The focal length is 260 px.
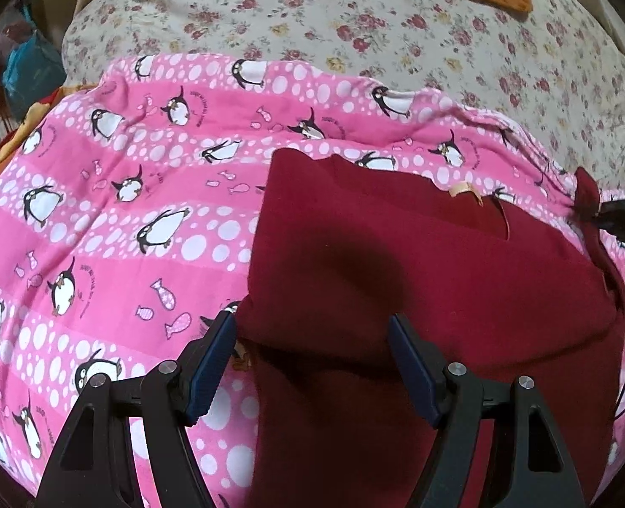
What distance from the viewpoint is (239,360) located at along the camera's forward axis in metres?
0.135

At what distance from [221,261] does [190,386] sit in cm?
11.9

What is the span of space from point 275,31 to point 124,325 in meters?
0.395

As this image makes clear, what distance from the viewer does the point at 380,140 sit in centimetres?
30.0

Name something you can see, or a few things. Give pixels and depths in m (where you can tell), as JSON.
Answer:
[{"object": "floral sheet", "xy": [356, 33], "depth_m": 0.253}, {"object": "penguin blanket", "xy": [125, 214], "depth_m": 0.218}, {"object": "red garment", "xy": [420, 273]}]

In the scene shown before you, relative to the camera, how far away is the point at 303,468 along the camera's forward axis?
3.61 inches

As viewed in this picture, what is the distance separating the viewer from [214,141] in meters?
0.295

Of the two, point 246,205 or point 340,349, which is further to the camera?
point 246,205

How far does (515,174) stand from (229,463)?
0.449 m

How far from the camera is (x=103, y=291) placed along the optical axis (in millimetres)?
156

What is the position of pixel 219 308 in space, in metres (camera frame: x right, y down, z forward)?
(-0.059, 0.034, 0.155)

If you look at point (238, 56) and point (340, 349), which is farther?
point (238, 56)

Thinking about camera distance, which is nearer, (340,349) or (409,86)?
(340,349)

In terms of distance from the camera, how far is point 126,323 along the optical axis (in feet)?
0.453

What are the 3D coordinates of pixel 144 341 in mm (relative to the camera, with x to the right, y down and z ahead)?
(-106, 55, 132)

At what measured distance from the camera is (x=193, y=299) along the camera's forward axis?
0.157m

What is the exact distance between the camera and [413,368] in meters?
0.078

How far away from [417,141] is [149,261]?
330 mm
